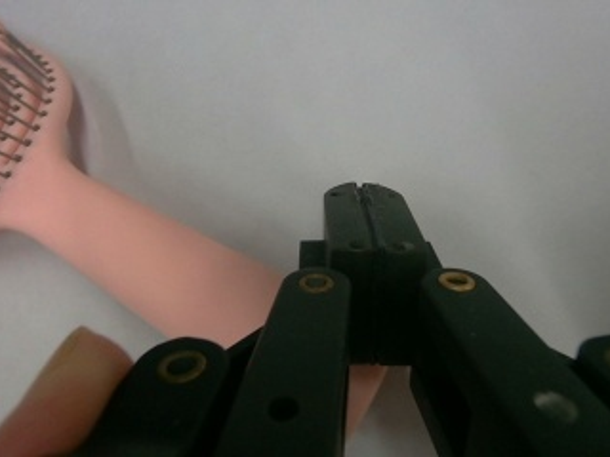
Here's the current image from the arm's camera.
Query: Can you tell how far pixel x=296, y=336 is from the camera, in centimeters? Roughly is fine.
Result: About 6 cm.
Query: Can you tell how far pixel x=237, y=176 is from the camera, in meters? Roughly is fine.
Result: It's about 0.13 m away.
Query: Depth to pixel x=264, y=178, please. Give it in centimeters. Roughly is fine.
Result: Around 13 cm.
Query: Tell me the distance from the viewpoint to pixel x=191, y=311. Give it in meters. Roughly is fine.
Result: Pixel x=191, y=311 sits about 0.10 m away.
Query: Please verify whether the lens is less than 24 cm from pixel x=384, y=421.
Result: yes
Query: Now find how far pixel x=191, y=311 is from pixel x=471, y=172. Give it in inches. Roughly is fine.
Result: They're about 3 in apart.
